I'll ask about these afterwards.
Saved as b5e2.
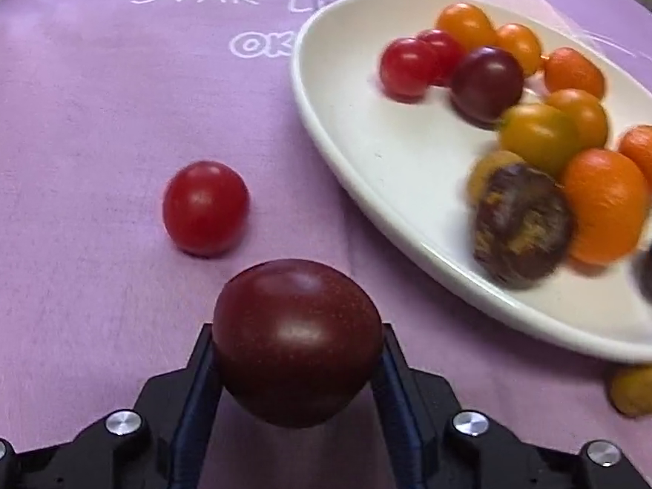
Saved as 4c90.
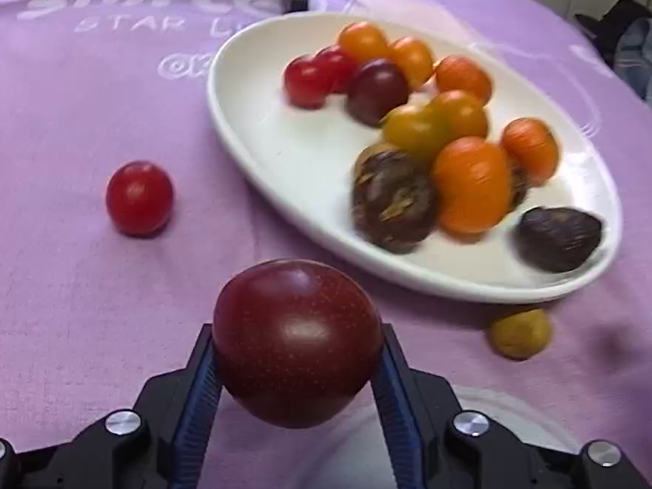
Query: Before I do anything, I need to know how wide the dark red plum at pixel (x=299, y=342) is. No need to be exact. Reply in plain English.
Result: Close to 4 centimeters.
